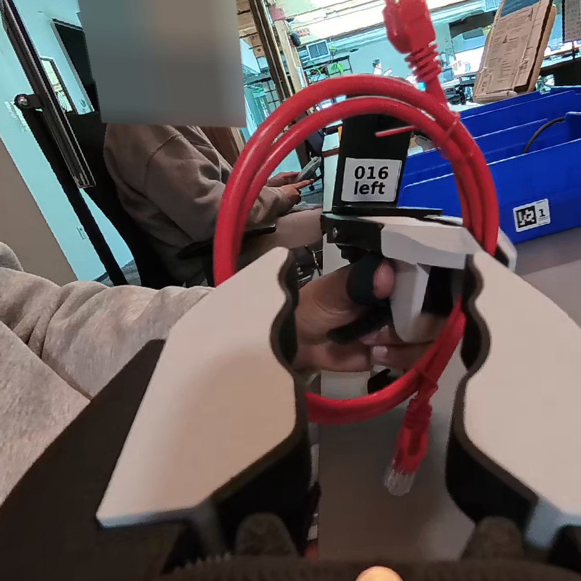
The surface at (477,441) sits 6.9 cm from the camera.
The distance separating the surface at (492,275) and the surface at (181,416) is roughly 7.7 cm.
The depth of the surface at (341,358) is 28.8 cm.
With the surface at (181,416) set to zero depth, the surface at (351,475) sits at 19.4 cm.
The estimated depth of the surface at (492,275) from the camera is 10.8 cm.
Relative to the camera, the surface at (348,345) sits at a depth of 28.8 cm.
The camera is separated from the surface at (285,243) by 122.4 cm.
